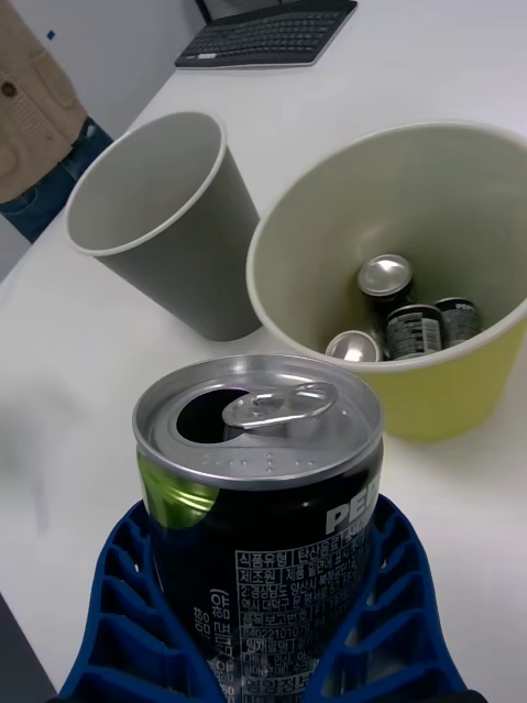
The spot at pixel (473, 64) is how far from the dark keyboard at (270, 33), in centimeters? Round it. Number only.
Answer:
48
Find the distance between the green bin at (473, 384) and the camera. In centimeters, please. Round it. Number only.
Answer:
29
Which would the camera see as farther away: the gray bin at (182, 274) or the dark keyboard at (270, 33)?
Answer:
dark keyboard
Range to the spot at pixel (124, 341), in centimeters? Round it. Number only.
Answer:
69
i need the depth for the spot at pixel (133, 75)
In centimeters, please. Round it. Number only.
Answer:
139
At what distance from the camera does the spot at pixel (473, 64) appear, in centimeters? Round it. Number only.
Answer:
66
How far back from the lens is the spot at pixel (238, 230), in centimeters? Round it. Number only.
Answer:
47
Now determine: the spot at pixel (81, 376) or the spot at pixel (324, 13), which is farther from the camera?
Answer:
spot at pixel (324, 13)
